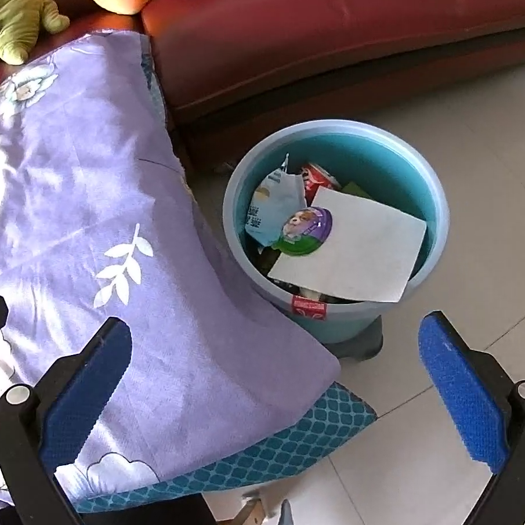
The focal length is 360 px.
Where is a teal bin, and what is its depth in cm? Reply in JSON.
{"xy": [440, 199], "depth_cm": 33.8}
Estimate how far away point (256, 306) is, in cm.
31.1
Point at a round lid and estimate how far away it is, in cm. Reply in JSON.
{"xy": [306, 231], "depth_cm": 35.2}
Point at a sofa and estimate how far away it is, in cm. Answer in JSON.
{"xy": [338, 20], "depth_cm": 61.6}
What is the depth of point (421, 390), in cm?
60.4
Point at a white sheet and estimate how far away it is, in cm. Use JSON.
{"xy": [367, 252], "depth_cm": 34.1}
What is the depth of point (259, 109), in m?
0.716
